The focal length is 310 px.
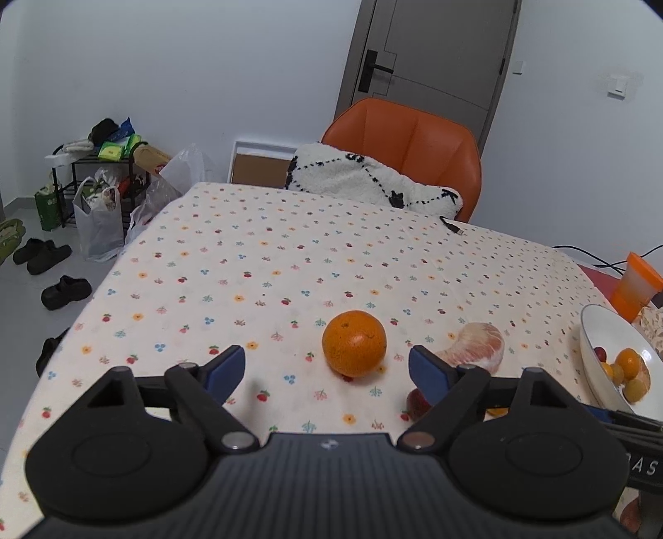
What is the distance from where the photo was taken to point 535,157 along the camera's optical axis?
111.2cm

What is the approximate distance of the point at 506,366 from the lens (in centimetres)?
22.4

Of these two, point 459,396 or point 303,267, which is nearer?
point 459,396

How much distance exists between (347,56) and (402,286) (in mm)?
1446

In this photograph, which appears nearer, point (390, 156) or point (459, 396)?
point (459, 396)

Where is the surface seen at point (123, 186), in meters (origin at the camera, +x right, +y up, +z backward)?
(-1.054, 0.466, -1.277)

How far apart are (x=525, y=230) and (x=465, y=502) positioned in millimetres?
1463

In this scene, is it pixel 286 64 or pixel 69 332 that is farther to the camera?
pixel 286 64

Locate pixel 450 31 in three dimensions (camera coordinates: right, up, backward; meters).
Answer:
(0.631, 1.280, -1.131)

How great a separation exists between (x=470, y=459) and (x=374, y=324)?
0.456ft

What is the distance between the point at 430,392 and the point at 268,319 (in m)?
0.14

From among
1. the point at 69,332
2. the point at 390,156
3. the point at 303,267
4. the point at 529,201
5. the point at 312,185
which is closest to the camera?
the point at 69,332

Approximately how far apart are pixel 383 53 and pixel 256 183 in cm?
93.4

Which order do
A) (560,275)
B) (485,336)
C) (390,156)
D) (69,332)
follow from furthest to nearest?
1. (390,156)
2. (560,275)
3. (485,336)
4. (69,332)

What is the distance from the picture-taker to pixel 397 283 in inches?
11.52

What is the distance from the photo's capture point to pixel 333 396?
17.8 cm

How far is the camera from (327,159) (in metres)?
0.76

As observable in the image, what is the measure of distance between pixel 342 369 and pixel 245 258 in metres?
0.14

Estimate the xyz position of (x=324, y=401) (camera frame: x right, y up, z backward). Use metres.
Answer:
(-0.003, -0.074, -0.175)

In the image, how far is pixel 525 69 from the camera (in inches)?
42.60

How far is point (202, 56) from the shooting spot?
3.800 ft

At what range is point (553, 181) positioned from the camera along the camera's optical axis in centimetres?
101.3

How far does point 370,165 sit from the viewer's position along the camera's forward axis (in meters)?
0.76
